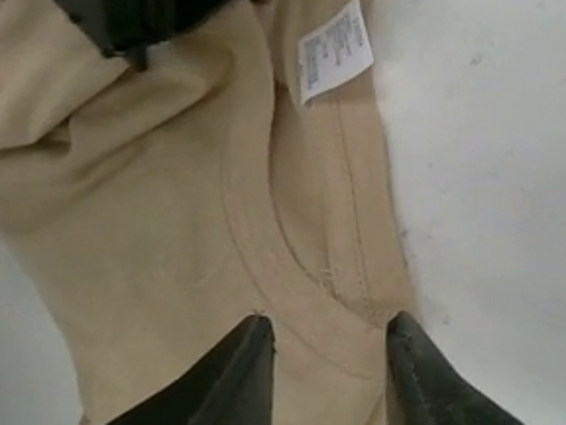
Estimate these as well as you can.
depth separation the surface at (264, 349) to the surface at (378, 341) - 12 centimeters
depth separation the surface at (270, 337) to the surface at (346, 323) - 12 centimeters
depth separation the surface at (238, 384) to the surface at (394, 28) - 18 centimeters
the surface at (99, 168) camera distance - 31 centimeters
the surface at (270, 337) to the surface at (99, 168) dist - 19 centimeters
